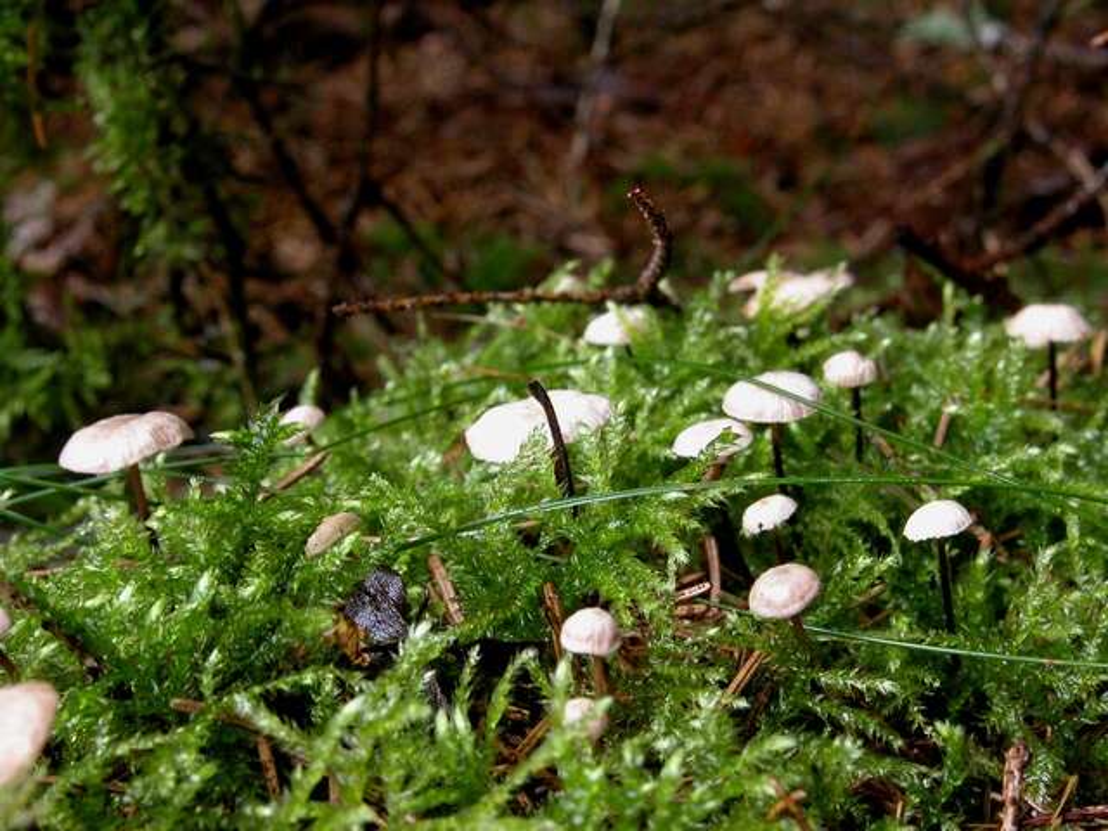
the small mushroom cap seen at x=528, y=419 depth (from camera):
131 mm.
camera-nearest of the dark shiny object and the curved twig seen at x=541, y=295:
The dark shiny object.
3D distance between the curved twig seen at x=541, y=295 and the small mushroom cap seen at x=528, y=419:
29 mm.
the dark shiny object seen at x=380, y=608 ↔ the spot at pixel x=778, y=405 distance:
41 mm.
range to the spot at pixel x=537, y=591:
125 mm.
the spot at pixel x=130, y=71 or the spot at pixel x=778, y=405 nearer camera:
The spot at pixel x=778, y=405.
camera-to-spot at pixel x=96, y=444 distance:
125 mm.
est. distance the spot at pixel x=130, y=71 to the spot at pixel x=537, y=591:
119 mm.
